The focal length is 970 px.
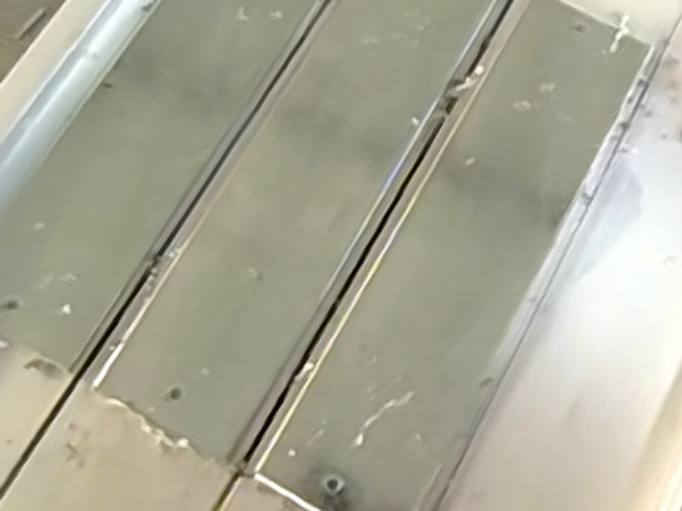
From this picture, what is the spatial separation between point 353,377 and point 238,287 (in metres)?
0.058

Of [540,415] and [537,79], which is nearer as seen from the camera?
[540,415]

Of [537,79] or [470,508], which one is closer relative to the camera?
[470,508]

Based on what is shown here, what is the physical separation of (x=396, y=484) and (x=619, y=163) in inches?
6.52

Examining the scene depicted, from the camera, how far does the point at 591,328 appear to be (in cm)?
39.4

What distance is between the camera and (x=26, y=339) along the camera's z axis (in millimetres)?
378

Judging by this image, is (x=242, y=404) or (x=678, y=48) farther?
(x=678, y=48)

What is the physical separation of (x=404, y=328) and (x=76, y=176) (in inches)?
5.78

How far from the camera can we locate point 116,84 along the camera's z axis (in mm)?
407

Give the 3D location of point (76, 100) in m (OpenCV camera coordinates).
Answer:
(-0.112, -0.066, 0.407)

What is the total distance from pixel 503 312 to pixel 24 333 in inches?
7.43

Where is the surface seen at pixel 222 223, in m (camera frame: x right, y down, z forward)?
(-0.048, -0.013, 0.393)

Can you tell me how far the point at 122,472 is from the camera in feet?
1.201

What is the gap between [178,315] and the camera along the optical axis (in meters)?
0.381

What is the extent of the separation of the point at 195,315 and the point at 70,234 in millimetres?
61

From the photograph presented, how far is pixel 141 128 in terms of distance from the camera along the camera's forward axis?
404 millimetres

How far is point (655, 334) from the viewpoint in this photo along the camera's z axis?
39.4cm

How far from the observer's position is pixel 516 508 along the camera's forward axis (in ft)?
1.222

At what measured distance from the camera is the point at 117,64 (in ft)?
1.343

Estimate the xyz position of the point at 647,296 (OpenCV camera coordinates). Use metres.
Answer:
(0.124, 0.017, 0.398)

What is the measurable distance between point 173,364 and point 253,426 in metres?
0.039
